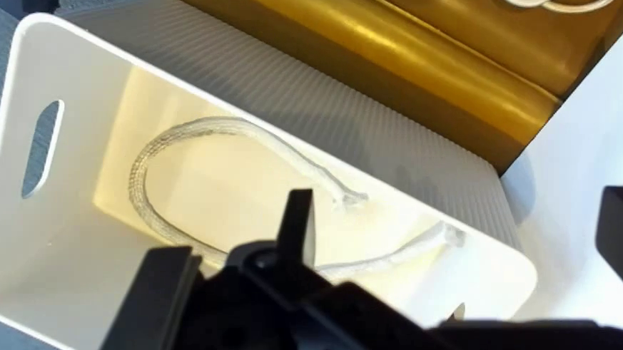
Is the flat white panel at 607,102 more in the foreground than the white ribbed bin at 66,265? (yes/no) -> Yes
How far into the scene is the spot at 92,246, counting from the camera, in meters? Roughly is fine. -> ~0.58 meters
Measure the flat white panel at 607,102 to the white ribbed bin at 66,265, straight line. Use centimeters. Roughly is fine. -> ~51 centimeters
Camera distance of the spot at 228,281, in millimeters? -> ~117 millimeters
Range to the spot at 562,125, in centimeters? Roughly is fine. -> ~41 centimeters
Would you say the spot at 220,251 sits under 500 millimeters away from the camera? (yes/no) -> No
